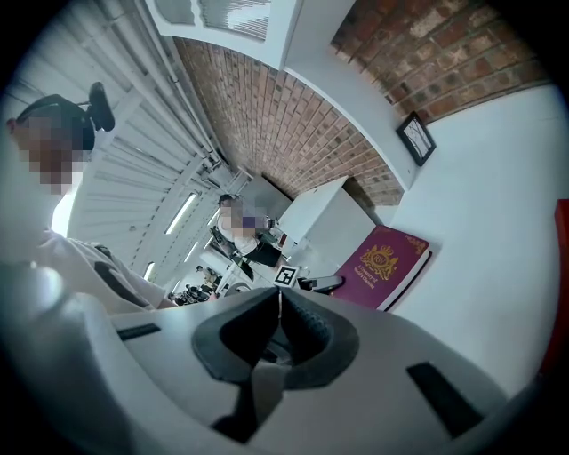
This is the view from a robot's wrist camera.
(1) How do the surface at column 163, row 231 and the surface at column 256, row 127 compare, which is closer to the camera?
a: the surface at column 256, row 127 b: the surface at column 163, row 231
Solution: a
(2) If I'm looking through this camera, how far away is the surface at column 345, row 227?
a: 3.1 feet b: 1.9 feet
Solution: a
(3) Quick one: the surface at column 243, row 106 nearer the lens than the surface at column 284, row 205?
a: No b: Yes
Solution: b
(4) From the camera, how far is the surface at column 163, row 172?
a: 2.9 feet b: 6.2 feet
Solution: b
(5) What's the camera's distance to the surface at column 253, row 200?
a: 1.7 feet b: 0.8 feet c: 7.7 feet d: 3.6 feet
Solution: c
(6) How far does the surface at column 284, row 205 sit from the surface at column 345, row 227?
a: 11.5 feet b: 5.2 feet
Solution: b
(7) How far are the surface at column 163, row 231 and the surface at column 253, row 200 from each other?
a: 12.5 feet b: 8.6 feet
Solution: b
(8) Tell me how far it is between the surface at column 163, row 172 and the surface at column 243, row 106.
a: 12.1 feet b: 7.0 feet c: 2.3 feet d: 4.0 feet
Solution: b
